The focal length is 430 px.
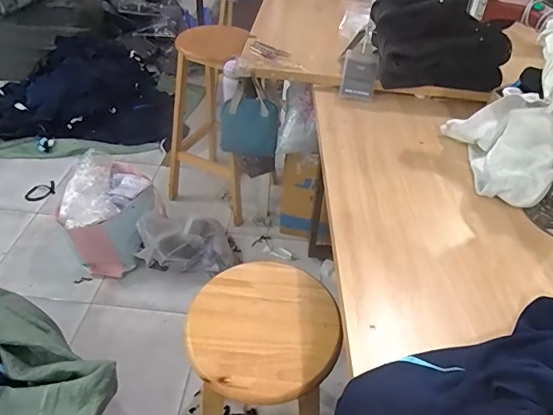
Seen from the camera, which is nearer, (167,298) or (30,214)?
(167,298)

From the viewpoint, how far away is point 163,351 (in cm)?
145.7

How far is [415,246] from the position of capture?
2.514 ft

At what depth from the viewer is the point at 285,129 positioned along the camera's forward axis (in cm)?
136.9

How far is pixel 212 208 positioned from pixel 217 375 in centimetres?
127.2

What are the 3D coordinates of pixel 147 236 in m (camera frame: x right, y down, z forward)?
(-0.460, 0.104, 1.539)

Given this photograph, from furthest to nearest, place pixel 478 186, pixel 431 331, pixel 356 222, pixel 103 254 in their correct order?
pixel 103 254 > pixel 478 186 > pixel 356 222 > pixel 431 331

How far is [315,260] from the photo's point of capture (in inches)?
66.88

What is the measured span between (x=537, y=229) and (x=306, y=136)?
0.735 m

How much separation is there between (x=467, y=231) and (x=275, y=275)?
39.2cm

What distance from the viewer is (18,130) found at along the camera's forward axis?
7.249 feet

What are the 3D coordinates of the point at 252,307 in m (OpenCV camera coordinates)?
(-0.046, 0.195, 0.838)

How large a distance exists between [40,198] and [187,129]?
0.772 meters

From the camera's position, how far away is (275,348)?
2.519 feet

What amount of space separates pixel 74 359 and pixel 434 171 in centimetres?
97.3

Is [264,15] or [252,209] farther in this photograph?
[252,209]

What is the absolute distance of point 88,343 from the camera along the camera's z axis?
140.9cm

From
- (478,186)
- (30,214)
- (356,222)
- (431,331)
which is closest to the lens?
(431,331)

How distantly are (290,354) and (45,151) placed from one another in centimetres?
193.6

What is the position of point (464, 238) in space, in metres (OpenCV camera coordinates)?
(0.351, 0.058, 0.788)

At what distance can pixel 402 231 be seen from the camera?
0.793 meters

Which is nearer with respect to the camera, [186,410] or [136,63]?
[186,410]

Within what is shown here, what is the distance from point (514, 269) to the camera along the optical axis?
734 millimetres
